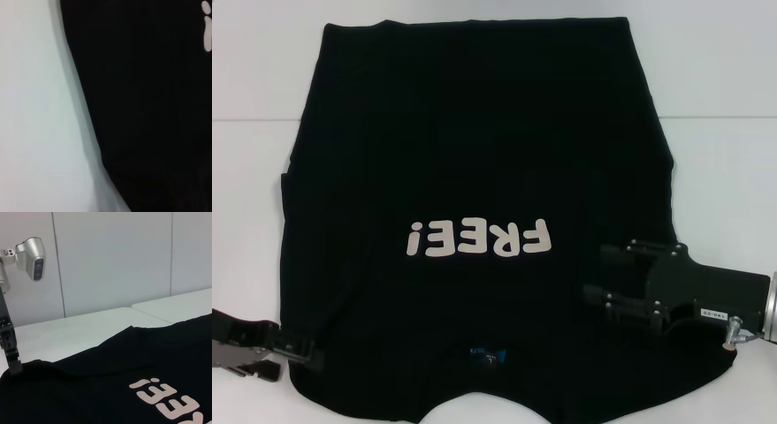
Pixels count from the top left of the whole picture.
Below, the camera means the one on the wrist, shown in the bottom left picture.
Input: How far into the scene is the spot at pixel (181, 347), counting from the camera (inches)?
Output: 21.1 inches.
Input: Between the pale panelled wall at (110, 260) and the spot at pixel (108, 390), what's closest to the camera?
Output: The spot at pixel (108, 390).
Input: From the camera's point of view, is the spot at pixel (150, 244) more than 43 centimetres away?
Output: Yes.
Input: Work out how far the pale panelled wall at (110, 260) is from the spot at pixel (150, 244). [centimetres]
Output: 15.1 centimetres.
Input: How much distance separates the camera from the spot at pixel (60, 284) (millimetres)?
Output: 797 millimetres.
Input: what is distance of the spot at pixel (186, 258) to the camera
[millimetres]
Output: 950 millimetres.
